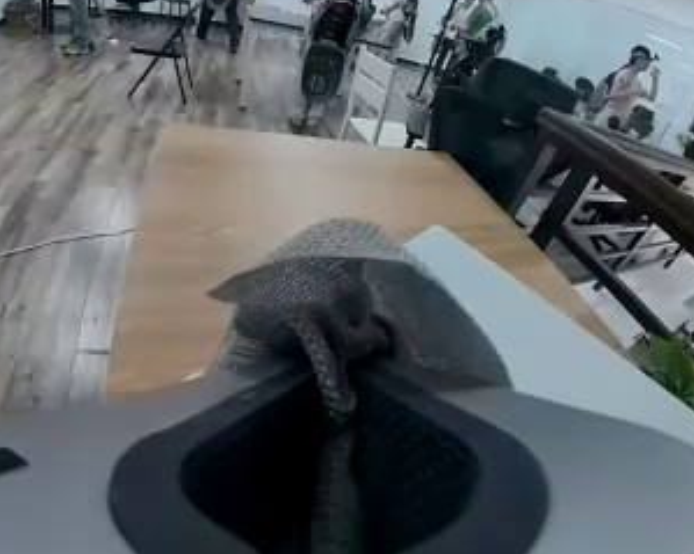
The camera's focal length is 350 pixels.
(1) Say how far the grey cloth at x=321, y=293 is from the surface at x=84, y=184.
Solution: Just about 2.01 m.
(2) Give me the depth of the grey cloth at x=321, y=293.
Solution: 0.10 m, roughly.
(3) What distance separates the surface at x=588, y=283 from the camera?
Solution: Depth: 1.94 m.
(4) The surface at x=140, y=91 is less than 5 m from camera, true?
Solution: yep
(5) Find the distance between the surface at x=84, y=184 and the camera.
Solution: Around 1.52 m.
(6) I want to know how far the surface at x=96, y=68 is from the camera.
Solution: Its depth is about 2.42 m.
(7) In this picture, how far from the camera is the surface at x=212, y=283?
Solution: Approximately 0.47 m.
